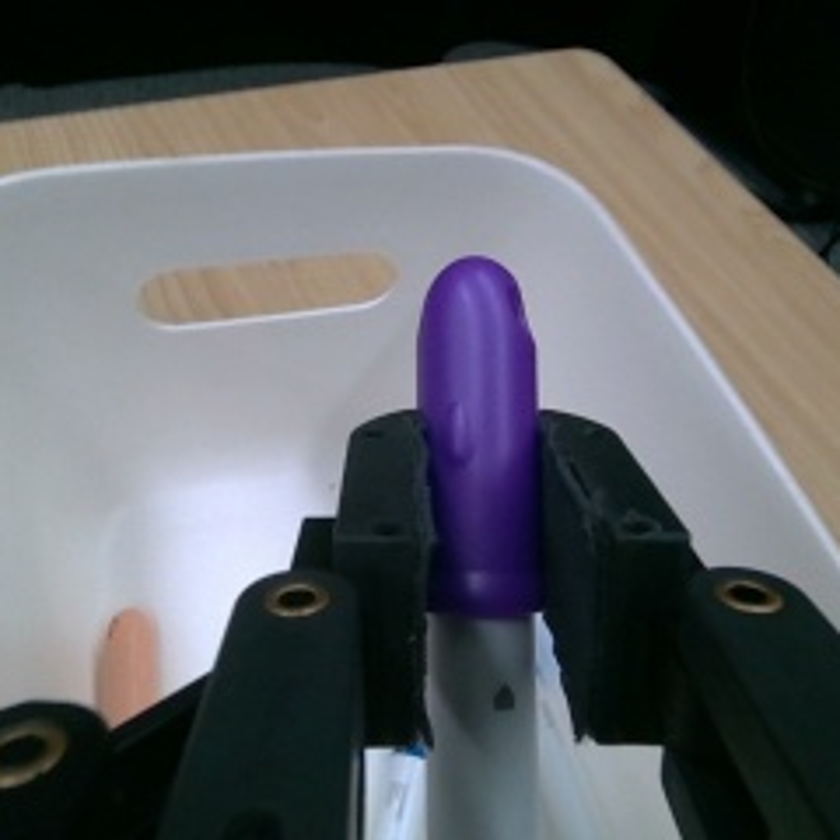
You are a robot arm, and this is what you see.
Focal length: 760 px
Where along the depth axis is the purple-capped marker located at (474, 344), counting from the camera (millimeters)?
102 mm.
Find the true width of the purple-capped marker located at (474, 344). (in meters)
0.014 m.
